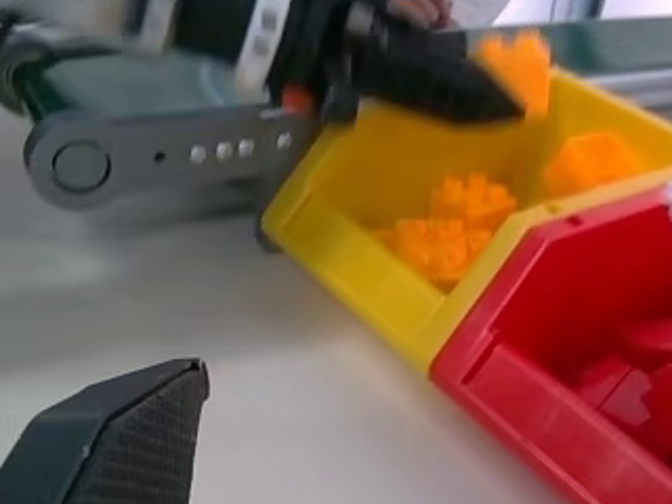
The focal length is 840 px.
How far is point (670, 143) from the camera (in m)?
0.370
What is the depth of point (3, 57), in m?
0.383
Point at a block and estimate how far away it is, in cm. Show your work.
Pixel: (513, 64)
Edge pixels: (500, 36), (549, 99)
Apparent size = √((549 − 500)² + (99 − 36)²) = 80 px
True size ≈ 3.8 cm
Depth = focal length × true size ÷ apparent size = 840 × 3.8 ÷ 80 = 39.9 cm
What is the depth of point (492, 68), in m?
0.377
